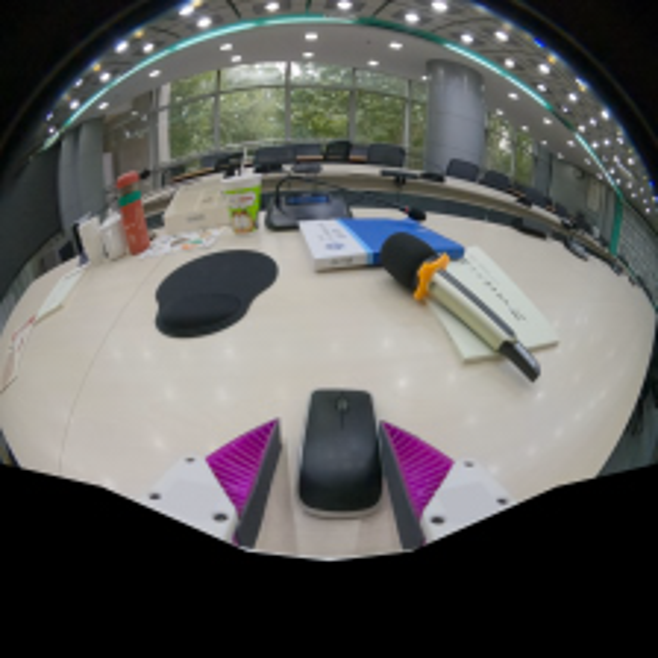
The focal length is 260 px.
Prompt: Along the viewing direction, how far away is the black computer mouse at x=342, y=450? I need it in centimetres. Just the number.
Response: 15.8

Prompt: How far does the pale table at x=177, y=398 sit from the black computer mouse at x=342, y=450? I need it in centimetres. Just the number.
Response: 16.8

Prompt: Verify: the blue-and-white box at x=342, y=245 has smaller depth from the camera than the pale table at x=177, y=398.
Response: No

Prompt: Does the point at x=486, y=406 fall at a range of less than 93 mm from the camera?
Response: No

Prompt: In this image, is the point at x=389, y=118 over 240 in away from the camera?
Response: No

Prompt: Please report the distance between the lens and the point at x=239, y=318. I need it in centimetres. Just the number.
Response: 30.5

